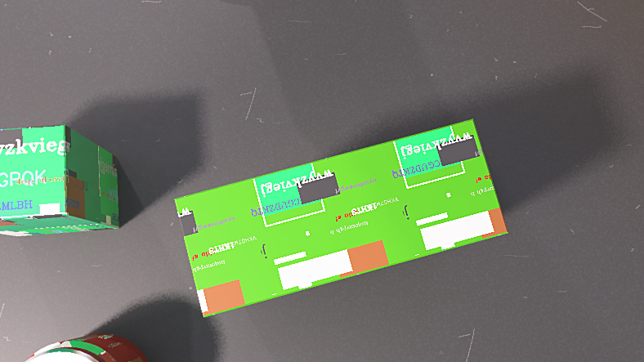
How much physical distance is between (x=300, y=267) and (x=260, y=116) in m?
0.234

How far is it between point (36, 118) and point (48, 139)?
13.8cm

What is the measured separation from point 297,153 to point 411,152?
0.209 m

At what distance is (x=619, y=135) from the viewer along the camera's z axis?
0.576 meters

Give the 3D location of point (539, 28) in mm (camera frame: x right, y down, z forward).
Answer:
(177, -124, 587)

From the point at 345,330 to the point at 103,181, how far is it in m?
0.212

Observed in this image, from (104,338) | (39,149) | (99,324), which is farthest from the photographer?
(99,324)

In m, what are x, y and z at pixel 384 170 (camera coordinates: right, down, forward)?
(0.032, -0.005, 0.372)

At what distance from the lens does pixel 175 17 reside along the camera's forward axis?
0.586 metres

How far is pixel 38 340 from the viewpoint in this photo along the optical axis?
550 mm

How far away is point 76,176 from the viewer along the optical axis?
1.532 feet

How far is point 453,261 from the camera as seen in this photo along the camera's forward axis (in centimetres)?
56.1

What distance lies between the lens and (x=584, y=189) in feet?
1.868

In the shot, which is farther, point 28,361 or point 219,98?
point 219,98

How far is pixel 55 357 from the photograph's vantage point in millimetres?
457

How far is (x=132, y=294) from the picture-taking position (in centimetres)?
55.5

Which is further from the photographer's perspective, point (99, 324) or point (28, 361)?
point (99, 324)
